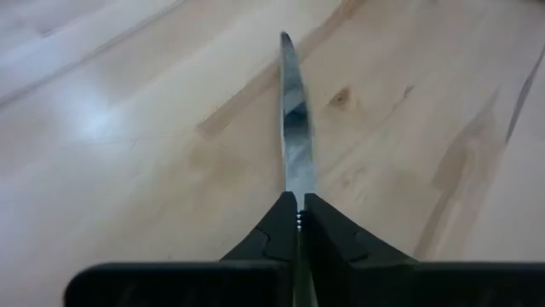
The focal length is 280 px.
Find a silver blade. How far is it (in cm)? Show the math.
Location: (298, 165)
Opposite edges: (281, 122), (309, 120)
Span in pixels = √((309 − 281)² + (122 − 120)²) = 28 px
Physical span ≈ 1.4 cm
Depth = focal length × physical span ÷ span in pixels = 280 × 1.4 ÷ 28 = 14.0 cm
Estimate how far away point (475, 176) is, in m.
0.129
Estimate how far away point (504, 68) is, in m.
0.168
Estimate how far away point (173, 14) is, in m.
0.190
